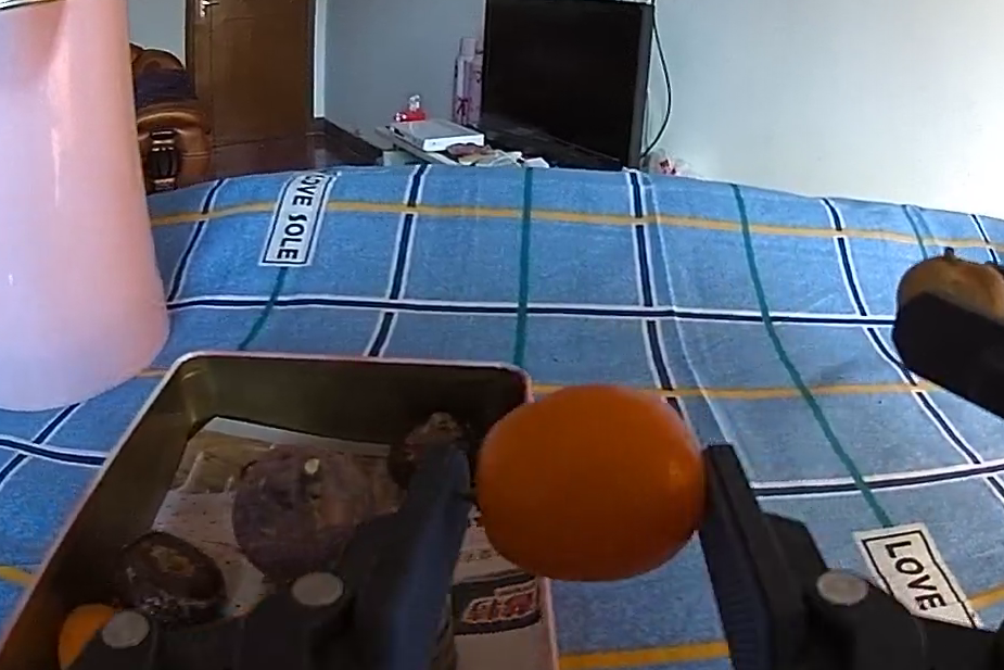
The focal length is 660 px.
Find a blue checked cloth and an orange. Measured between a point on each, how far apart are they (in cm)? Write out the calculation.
Blue checked cloth: pixel (746, 303), depth ≈ 42.3 cm
Orange: pixel (588, 475), depth ≈ 10.1 cm
Difference across the image ≈ 11.0 cm
Depth difference = 42.3 - 10.1 = 32.2 cm
Distance = √(difference across the image² + depth difference²) = √(11.0² + 32.2²) = 34.0 cm
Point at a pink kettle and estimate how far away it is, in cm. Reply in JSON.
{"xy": [28, 78], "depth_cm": 20.9}
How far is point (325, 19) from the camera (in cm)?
393.9
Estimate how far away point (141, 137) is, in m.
2.562
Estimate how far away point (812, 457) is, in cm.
29.4
